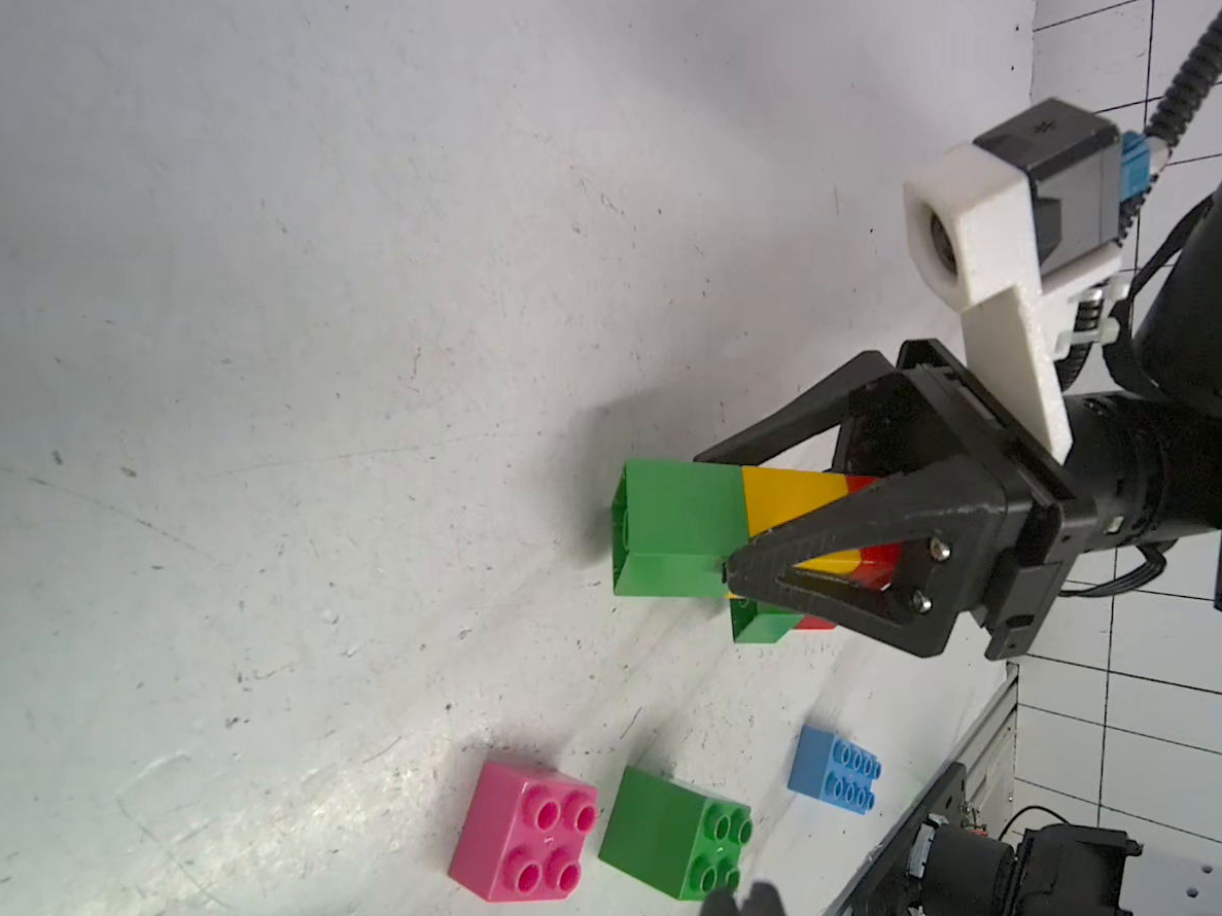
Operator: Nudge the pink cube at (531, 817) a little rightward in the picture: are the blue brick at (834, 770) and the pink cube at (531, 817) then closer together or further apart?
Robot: closer together
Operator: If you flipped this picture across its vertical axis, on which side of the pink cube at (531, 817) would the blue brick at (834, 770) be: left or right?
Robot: left
